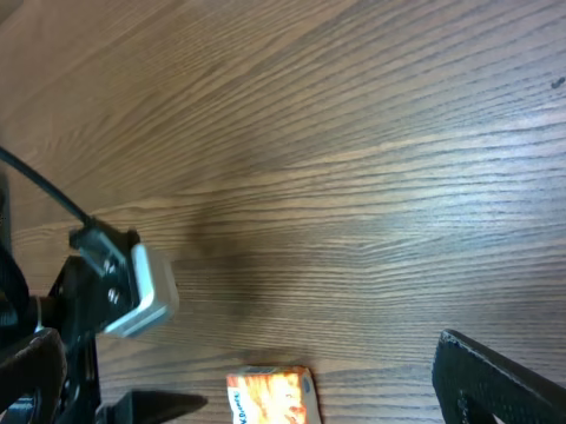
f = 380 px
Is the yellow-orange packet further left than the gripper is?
no
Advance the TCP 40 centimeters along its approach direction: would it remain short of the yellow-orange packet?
no
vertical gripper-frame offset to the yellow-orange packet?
down by 18.8 centimeters
